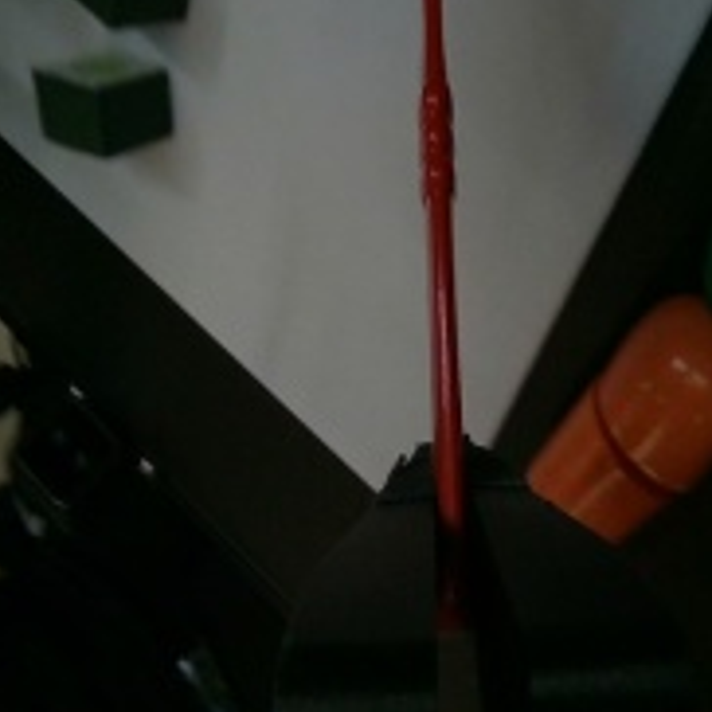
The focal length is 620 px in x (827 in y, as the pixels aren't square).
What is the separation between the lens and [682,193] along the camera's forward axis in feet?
0.55

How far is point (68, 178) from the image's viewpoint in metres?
0.32

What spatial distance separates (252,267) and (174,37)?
0.07 metres

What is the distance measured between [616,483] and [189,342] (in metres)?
0.21

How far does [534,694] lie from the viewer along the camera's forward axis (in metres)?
0.07

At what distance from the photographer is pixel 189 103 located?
10.19 inches

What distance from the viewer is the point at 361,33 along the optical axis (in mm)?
208

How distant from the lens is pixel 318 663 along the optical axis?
7.2 cm

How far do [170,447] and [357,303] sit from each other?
0.493ft

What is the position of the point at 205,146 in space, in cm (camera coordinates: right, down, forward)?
(-6.1, -6.4, 26.1)

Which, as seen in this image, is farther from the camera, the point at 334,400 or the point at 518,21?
the point at 334,400

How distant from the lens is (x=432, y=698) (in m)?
0.07

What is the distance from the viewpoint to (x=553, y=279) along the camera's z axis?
0.19m

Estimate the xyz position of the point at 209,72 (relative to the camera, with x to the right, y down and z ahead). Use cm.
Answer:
(-5.6, -8.2, 24.9)

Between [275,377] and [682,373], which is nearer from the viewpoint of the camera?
[682,373]

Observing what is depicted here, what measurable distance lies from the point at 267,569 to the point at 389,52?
205 mm

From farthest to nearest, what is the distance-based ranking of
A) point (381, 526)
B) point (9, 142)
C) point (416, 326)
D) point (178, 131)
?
point (9, 142), point (178, 131), point (416, 326), point (381, 526)

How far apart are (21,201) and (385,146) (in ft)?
0.75

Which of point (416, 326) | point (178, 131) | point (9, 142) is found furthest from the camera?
point (9, 142)

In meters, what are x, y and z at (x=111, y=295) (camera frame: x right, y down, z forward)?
(-0.124, -0.023, 0.328)

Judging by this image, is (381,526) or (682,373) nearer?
(381,526)

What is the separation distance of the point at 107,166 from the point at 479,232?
0.18m

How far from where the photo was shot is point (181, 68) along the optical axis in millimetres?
256
